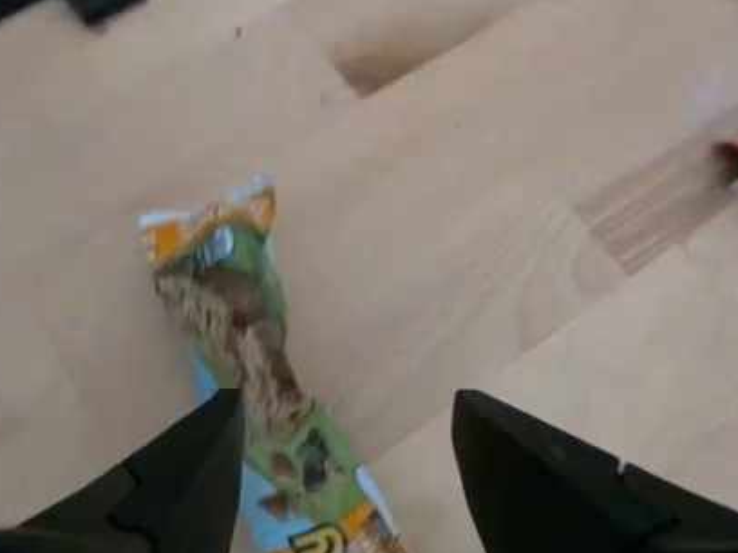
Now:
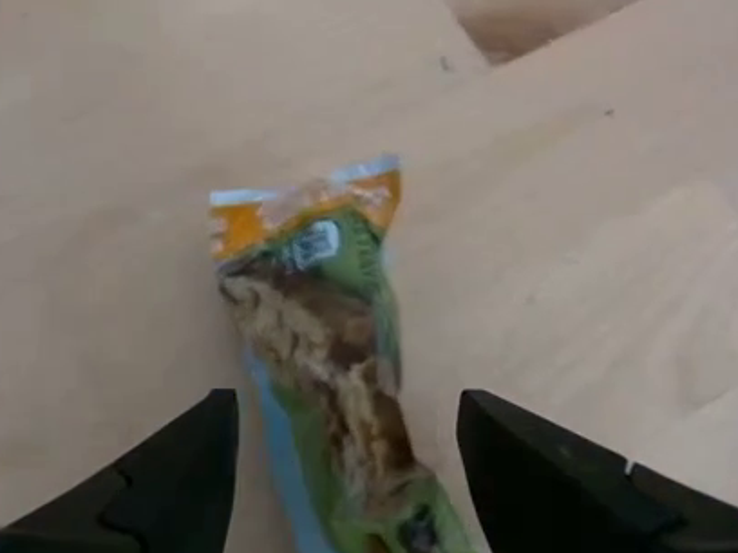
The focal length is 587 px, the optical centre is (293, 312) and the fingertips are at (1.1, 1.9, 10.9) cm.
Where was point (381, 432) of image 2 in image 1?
[272, 374]
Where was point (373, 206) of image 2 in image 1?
[258, 215]
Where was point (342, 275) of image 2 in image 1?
[237, 266]
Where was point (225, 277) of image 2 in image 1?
[158, 278]
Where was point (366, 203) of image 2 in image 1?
[252, 213]
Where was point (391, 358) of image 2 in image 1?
[276, 321]
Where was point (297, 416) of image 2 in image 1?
[216, 372]
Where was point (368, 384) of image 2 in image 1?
[259, 340]
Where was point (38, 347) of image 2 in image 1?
[21, 347]
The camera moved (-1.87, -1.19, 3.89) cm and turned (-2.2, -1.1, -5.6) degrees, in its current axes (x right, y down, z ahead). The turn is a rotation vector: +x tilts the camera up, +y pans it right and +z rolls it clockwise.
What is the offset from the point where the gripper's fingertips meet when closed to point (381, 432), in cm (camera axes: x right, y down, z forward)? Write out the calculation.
Same point in image 1: (272, 374)
Lens distortion: small
Without the rotation = (272, 374) rotated by (2.2, 1.1, 5.6) degrees = (278, 350)
Parallax in x = 278 - 381 = -103 px
Pixels from centre = 278 - 293 = -15 px
Depth = (focal length * move right - pixels from centre * move ahead) / parallax = (587 * (-1.87) - (-15) * 3.89) / (-103) = (-1097.69 - (-58.35)) / (-103) = -1039.34 / (-103) = 10.1 cm
Right of the camera = (x - centre x) * depth / focal length = (381 - 293) * 10.1 / 587 = 1.5 cm
Down from the camera = (y - centre y) * depth / focal length = (432 - 312) * 10.1 / 587 = 2.1 cm
Offset = (right, down, depth) - fingertips = (1.5, 2.1, 10.1) - (1.1, 1.9, 10.9) = (0.4, 0.2, -0.8) cm
Would the fingertips close on that exact spot? yes
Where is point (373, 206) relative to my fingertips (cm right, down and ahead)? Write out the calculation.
Same point in image 1: (258, 215)
Lens distortion: small
Without the rotation = (258, 215) rotated by (2.2, 1.1, 5.6) degrees = (280, 189)
Parallax in x = 280 - 373 = -93 px
Pixels from centre = 280 - 293 = -13 px
Depth = (focal length * move right - pixels from centre * move ahead) / parallax = (587 * (-1.87) - (-13) * 3.89) / (-93) = (-1097.69 - (-50.57)) / (-93) = -1047.12 / (-93) = 11.3 cm
Right of the camera = (x - centre x) * depth / focal length = (373 - 293) * 11.3 / 587 = 1.5 cm
Down from the camera = (y - centre y) * depth / focal length = (206 - 312) * 11.3 / 587 = -2.0 cm
Offset = (right, down, depth) - fingertips = (1.5, -2.0, 11.3) - (1.1, 1.9, 10.9) = (0.4, -3.9, 0.4) cm
Would the fingertips close on that exact spot? no
